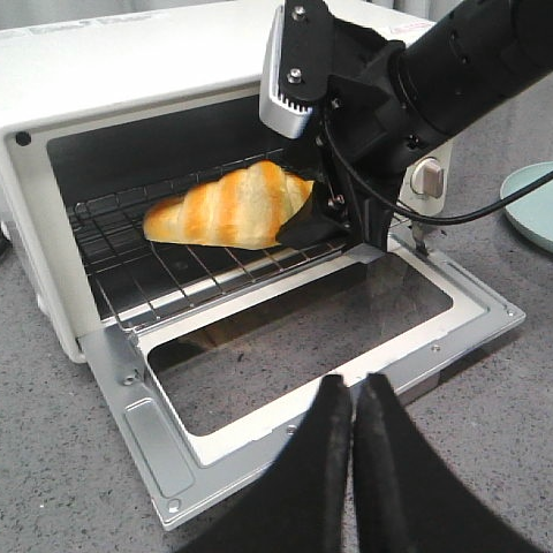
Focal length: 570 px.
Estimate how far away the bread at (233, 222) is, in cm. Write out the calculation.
True span ≈ 5.2 cm
Edge pixels: (219, 181), (243, 248)
Span in the image = √((243 - 219)² + (248 - 181)²) = 71 px
Distance = focal length × true span / span in the image = 570 × 5.2 / 71 = 41.7 cm
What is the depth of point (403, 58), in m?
0.30
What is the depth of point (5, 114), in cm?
30.6
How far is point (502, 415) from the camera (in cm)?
39.9
